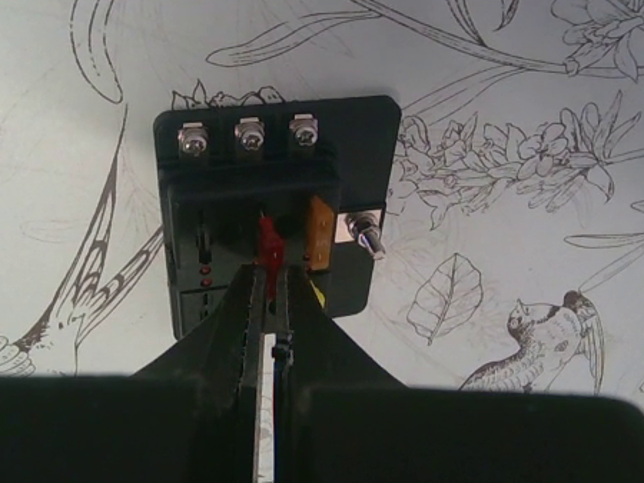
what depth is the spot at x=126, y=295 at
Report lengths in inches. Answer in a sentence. Relative to the camera, the spot at x=126, y=295 sits at a depth of 7.1 inches.
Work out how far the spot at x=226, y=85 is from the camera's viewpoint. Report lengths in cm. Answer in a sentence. The distance between the lens and the spot at x=226, y=85 is 14.6 centimeters.
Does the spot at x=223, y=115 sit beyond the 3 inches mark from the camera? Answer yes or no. Yes
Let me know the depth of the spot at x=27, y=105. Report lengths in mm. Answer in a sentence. Measured from the camera, the spot at x=27, y=105 is 132 millimeters away.
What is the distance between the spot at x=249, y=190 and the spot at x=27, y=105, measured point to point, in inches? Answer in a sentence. Taking depth into account, the spot at x=249, y=190 and the spot at x=27, y=105 are 2.3 inches apart.
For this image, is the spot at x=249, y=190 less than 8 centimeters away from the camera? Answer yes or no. No
